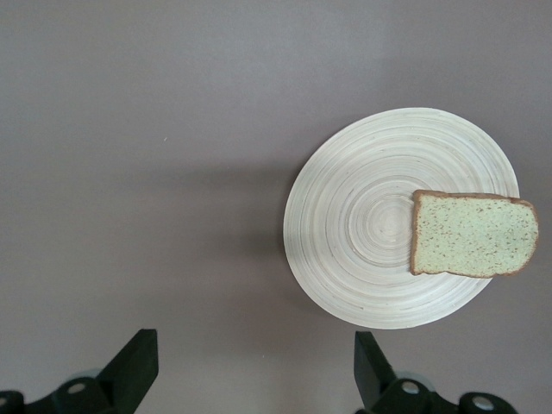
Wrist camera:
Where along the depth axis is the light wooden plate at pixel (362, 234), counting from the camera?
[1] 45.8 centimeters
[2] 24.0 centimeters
1
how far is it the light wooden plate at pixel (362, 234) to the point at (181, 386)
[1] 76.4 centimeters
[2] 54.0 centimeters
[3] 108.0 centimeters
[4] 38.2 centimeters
4
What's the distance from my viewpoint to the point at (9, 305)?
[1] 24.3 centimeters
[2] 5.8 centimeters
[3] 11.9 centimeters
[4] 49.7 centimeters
4
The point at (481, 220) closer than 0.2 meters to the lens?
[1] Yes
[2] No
2
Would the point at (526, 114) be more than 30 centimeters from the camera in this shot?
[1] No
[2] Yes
2
